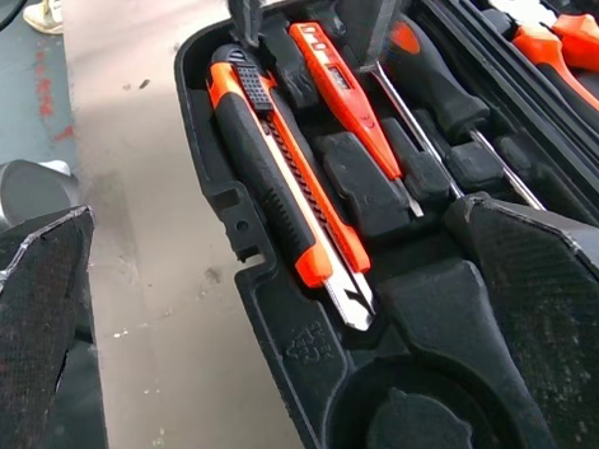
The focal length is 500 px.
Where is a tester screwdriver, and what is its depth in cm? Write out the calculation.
Location: (346, 94)
Opposite edges: (332, 113), (364, 93)
Apparent size = √((364 - 332)² + (113 - 93)²) = 38 px
True size ≈ 1.8 cm
Depth = focal length · true size / apparent size = 500 · 1.8 / 38 = 23.7 cm
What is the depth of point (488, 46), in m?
0.233
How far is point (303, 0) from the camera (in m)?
0.267
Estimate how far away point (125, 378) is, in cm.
19.6
